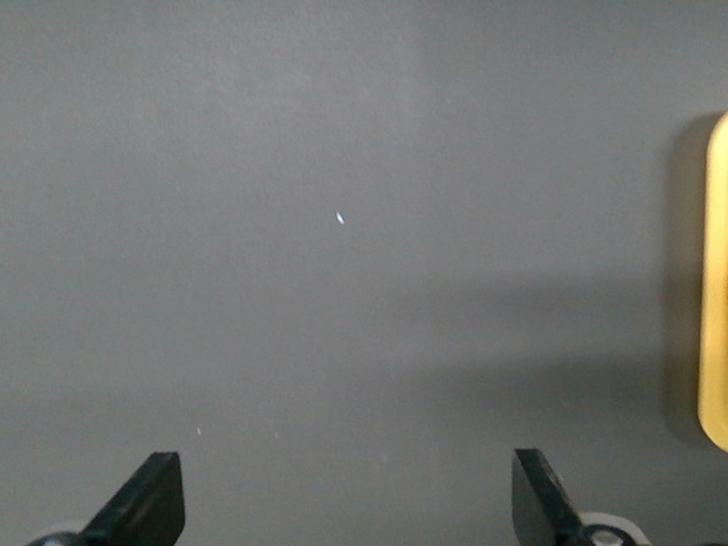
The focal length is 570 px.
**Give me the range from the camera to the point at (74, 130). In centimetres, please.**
45.0 centimetres

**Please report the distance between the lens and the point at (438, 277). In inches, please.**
17.4 inches

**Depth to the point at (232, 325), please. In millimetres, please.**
467 millimetres

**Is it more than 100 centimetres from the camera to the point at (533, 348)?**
no

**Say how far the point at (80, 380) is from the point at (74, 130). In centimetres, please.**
20.9 centimetres

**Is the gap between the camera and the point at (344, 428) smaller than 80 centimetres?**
yes

